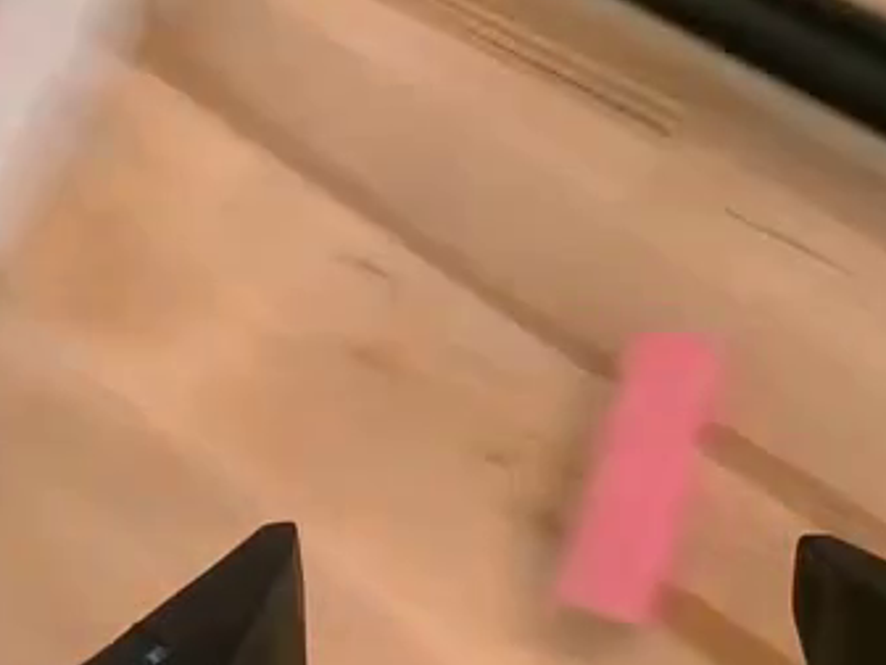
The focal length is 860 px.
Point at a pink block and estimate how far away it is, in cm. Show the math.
Pixel: (615, 566)
Edge pixels: (601, 617), (683, 335)
Span in pixels = sqrt((683 - 601)^2 + (617 - 335)^2) = 294 px
Actual span: about 7.6 cm
Distance from the camera = focal length * actual span / span in pixels = 860 * 7.6 / 294 = 22.2 cm
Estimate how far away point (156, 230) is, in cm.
28.3
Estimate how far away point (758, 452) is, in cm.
22.9
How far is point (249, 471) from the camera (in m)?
0.262
